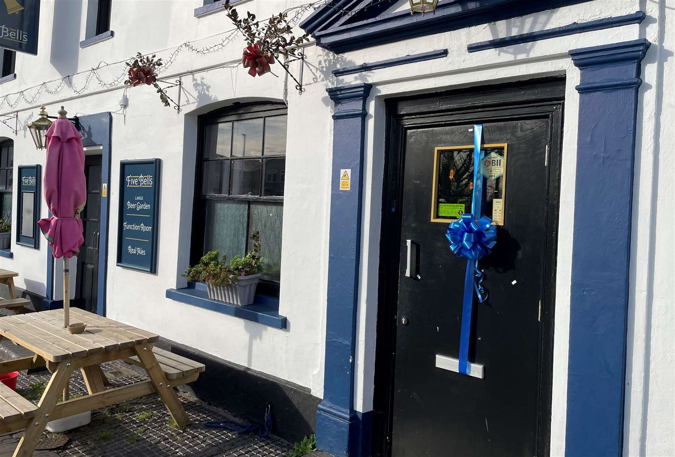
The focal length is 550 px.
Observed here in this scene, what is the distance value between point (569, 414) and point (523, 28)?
220 centimetres

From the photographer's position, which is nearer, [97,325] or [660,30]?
[660,30]

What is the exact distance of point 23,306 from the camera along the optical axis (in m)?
7.28

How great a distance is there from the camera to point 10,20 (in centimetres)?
748

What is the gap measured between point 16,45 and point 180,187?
13.4 feet

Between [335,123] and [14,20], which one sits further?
[14,20]

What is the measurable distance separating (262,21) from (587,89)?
2.86 metres

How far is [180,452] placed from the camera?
4121mm

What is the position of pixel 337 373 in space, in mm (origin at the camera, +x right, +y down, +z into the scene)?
(-3, 1076, 4078)

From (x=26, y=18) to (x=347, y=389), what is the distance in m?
6.96

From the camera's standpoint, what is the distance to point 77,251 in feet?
15.1

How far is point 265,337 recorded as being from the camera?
15.2ft

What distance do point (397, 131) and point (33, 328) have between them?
130 inches

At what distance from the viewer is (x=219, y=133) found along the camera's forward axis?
549 cm

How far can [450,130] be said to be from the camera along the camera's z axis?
3.68 meters

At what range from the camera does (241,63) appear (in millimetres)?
4930

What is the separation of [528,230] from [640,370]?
0.97 m

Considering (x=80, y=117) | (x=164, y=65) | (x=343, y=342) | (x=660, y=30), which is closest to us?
(x=660, y=30)

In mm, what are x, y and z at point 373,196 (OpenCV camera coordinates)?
(262, -227, 3965)

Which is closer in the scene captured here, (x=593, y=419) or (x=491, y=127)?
(x=593, y=419)

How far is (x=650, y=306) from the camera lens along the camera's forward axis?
277 cm

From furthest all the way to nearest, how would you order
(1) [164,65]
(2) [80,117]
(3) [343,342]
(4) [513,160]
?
(2) [80,117] > (1) [164,65] > (3) [343,342] > (4) [513,160]

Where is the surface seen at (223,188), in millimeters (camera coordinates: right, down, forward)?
(-1130, -400, 5445)
